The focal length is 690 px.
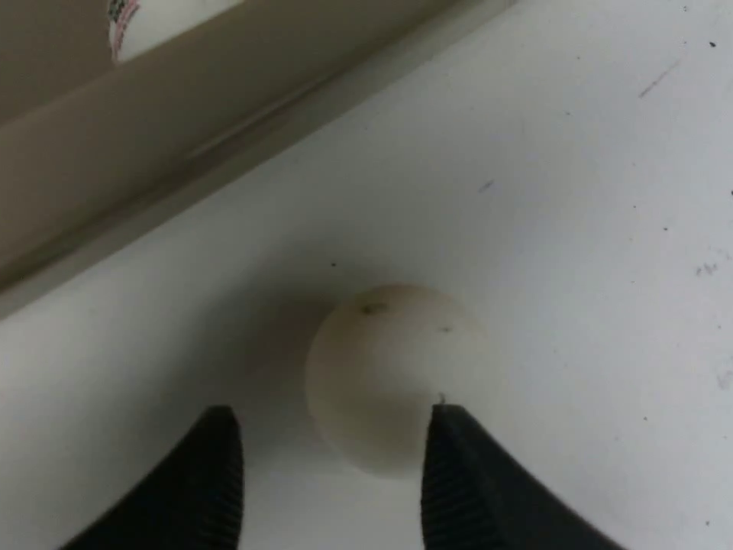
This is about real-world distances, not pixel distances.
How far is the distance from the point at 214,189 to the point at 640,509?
5.03 inches

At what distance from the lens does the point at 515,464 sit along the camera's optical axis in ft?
0.314

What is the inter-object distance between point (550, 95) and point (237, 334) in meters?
0.120

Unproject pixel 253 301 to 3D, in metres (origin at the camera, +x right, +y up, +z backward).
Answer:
(-0.027, -0.006, -0.163)

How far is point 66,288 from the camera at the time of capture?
15.3 cm

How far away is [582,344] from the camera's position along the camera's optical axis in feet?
0.593

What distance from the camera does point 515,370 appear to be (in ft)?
0.569

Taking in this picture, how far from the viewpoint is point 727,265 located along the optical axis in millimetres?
203

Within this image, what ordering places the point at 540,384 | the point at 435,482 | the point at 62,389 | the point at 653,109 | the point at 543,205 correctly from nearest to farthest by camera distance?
the point at 435,482 → the point at 62,389 → the point at 540,384 → the point at 543,205 → the point at 653,109

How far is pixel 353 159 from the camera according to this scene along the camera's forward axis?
18.6cm

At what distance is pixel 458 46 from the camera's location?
0.209m

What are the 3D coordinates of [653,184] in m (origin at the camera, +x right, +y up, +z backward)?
(0.083, 0.026, -0.208)

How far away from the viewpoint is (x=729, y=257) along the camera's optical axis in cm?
20.4

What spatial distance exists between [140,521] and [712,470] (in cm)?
15.0

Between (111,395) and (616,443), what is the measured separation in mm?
120

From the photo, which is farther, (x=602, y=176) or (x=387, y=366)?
(x=602, y=176)

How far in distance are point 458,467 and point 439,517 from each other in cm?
1.7

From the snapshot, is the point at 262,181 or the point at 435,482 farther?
the point at 262,181

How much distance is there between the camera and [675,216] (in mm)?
205

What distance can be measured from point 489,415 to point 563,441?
0.062 ft

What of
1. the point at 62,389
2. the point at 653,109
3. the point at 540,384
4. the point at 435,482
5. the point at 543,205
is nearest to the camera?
the point at 435,482

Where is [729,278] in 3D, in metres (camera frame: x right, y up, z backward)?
(0.101, -0.001, -0.201)

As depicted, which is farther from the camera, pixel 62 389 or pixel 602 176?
pixel 602 176
